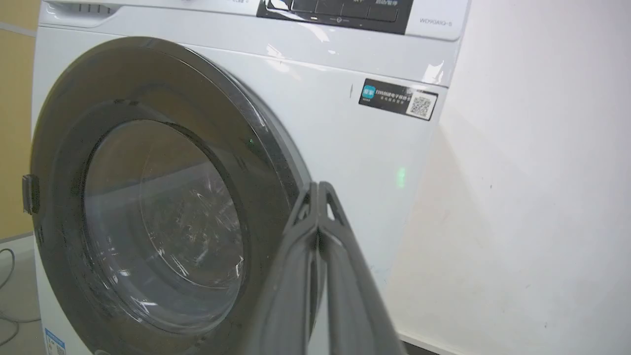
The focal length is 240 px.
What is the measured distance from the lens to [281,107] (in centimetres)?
26.5

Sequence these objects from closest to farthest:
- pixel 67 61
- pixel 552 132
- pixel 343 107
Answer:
pixel 343 107 → pixel 67 61 → pixel 552 132

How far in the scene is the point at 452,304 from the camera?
734 mm

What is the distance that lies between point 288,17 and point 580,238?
900 mm

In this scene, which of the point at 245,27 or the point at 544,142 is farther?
the point at 544,142

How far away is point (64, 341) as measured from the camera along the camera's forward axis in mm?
450

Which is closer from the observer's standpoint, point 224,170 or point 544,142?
point 224,170

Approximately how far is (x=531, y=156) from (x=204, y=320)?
2.719ft

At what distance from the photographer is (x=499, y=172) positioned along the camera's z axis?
0.651 meters

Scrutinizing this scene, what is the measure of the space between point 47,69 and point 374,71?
1.623ft

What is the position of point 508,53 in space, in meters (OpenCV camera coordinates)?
(0.476, -0.300, 0.571)

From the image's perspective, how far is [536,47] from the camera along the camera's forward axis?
551mm

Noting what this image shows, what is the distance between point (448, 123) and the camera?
661 millimetres

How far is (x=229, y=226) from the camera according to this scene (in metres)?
0.341

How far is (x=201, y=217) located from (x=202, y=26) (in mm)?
251

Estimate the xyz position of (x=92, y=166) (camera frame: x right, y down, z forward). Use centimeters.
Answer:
(-33.8, -1.3, 35.9)

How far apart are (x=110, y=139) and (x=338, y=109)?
33.4 centimetres

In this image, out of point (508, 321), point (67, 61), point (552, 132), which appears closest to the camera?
point (67, 61)

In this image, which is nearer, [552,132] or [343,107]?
[343,107]

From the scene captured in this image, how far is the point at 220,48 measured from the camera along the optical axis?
0.912 feet

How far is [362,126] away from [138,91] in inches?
9.83

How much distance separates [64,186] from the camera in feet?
1.171

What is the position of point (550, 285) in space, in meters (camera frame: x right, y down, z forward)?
(0.674, 0.314, 0.655)
